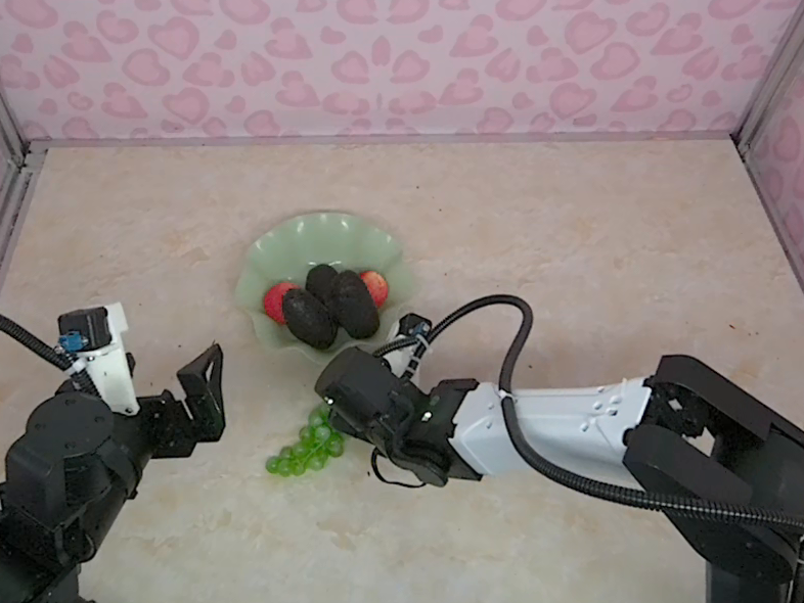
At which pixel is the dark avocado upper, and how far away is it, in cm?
(309, 322), 94.2 cm
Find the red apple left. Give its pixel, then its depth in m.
(274, 296), 0.989 m
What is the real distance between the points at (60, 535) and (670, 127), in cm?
110.4
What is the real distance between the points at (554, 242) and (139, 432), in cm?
69.2
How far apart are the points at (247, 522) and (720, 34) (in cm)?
93.7
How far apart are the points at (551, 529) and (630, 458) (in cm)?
41.6
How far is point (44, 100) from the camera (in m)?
1.21
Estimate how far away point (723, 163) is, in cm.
121.8
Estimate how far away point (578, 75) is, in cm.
117.4
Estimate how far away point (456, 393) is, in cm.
67.5
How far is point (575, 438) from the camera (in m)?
0.55
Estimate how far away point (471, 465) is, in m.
0.65
